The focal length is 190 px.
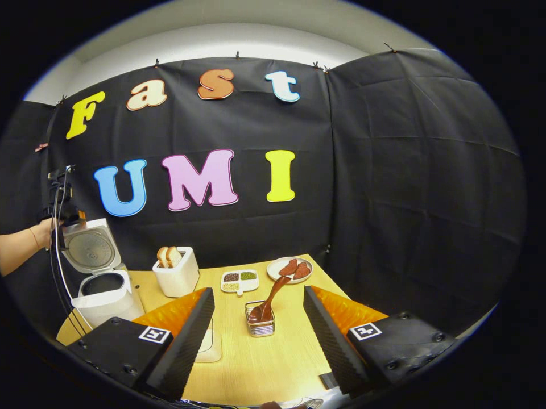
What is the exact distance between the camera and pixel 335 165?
106.8 centimetres

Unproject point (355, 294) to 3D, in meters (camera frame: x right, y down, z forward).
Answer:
(0.535, 0.632, 0.935)

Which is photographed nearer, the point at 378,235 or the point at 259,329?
the point at 259,329

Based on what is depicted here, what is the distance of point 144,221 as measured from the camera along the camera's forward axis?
750 millimetres

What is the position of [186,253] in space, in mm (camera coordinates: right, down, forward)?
(-343, 224, 647)

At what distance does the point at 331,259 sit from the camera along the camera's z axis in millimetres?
1123

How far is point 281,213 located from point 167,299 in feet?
2.420

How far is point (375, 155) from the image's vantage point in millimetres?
822

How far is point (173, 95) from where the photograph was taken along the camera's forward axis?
70.3 cm

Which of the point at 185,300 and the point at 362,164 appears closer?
the point at 185,300

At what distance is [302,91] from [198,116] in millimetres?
701

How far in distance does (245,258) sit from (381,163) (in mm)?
926

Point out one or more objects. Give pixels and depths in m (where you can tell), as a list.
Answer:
- chopstick holder [260,326]: 0.376 m
- table [256,363]
- rice cooker [103,292]
- wooden spoon [271,296]: 0.443 m

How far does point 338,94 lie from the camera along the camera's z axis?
951mm

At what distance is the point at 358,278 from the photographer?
36.49 inches

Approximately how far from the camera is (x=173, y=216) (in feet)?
2.627

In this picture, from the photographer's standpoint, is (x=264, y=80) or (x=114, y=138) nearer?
(x=114, y=138)

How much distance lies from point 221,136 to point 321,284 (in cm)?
88.8
